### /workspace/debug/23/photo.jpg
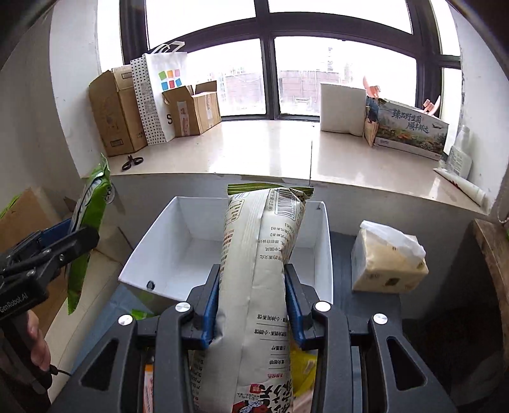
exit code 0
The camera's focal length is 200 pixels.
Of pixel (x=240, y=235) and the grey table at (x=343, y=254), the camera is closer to pixel (x=240, y=235).
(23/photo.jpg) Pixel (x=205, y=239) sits 0.44 m from the camera.
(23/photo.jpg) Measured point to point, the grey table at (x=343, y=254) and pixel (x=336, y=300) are 0.11 m apart.
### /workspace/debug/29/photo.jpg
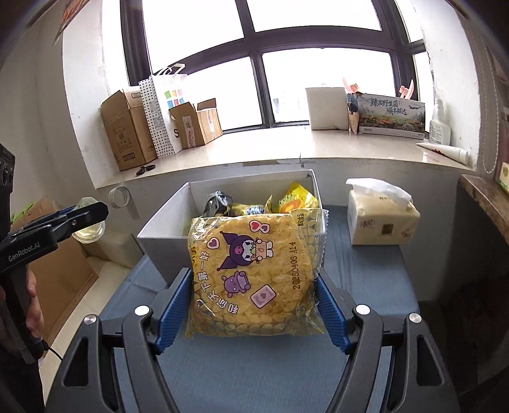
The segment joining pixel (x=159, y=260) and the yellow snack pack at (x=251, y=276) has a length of 0.25 m.
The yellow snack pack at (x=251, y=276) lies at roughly 0.11 m from the camera.
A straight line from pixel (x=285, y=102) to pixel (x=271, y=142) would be 0.42 m long.
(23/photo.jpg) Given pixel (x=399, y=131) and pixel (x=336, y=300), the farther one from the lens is pixel (x=399, y=131).
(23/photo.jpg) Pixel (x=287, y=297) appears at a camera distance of 0.09 m.
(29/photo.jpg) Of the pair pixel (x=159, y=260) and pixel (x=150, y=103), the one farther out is pixel (x=150, y=103).
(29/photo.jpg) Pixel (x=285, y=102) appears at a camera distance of 0.84 m.
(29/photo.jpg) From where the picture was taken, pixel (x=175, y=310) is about 0.08 m away.
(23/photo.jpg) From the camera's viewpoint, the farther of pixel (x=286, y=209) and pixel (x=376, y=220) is pixel (x=376, y=220).
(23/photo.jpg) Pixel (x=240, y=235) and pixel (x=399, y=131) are 0.67 m apart.
